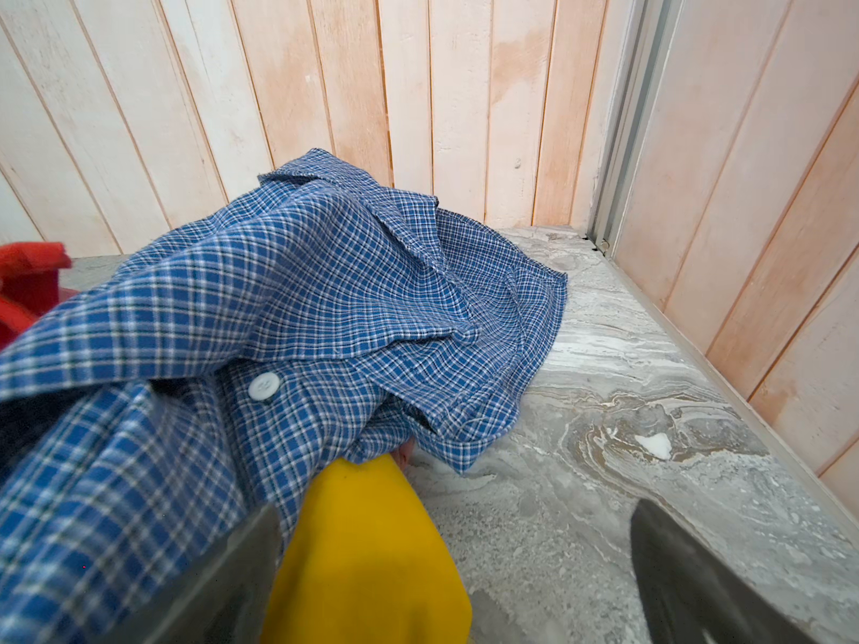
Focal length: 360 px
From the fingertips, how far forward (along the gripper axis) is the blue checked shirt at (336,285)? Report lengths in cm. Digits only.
11.2
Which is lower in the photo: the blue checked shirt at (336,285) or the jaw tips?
The jaw tips.
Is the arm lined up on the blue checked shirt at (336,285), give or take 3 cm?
Nope.
